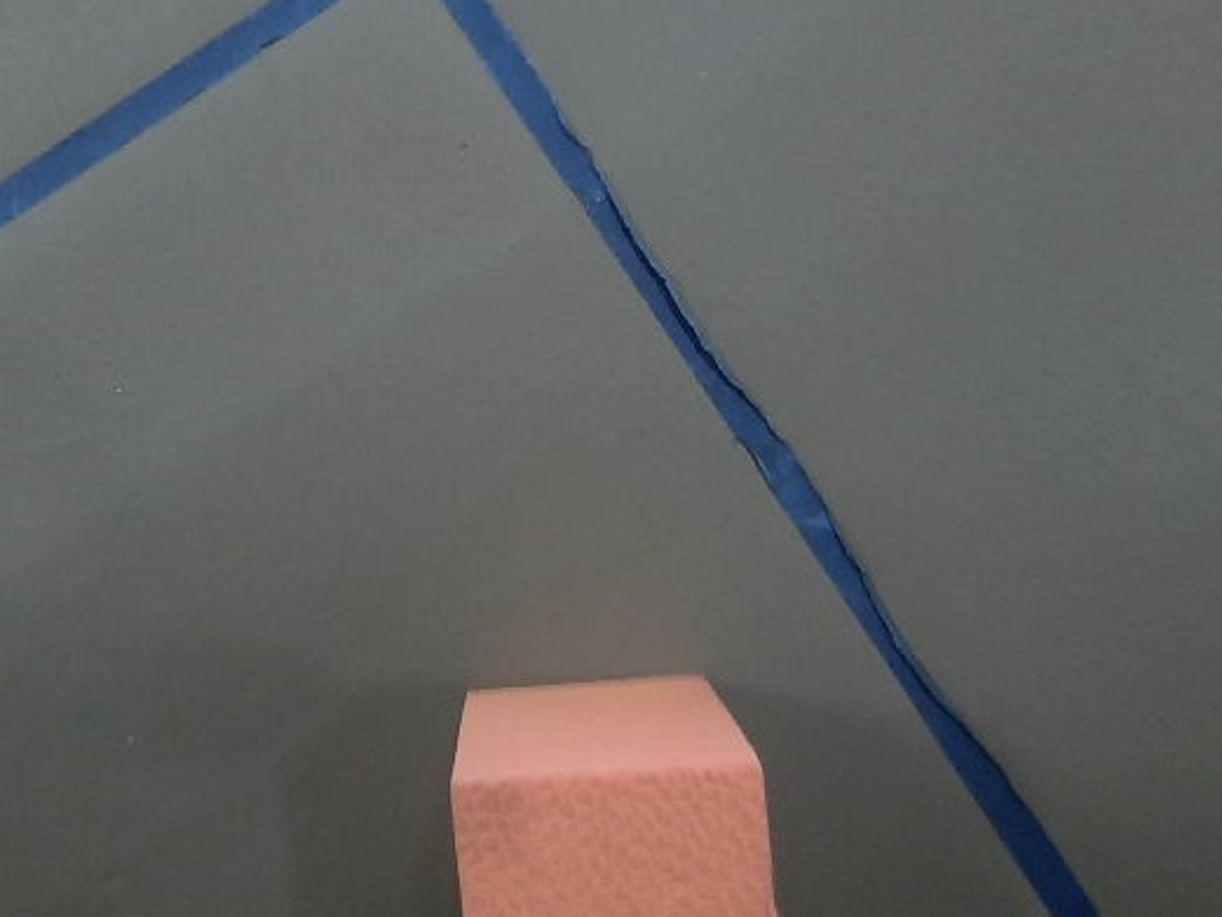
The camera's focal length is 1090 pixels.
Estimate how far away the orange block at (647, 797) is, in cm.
20.4
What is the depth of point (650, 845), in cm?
20.5
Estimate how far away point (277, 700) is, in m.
0.271
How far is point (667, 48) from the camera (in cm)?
27.2
